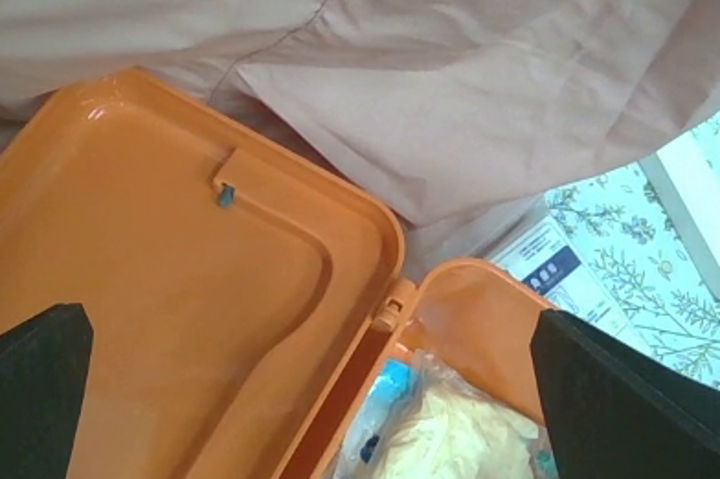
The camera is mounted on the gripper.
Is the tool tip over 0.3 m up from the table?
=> Nope
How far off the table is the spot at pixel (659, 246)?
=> 0.000 m
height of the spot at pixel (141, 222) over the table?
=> 0.081 m
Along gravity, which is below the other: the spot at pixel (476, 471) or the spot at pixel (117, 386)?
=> The spot at pixel (476, 471)
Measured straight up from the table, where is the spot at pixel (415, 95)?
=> 0.114 m
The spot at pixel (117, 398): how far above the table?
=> 0.087 m
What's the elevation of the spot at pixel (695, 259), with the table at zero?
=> 0.000 m
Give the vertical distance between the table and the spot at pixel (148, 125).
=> 0.080 m
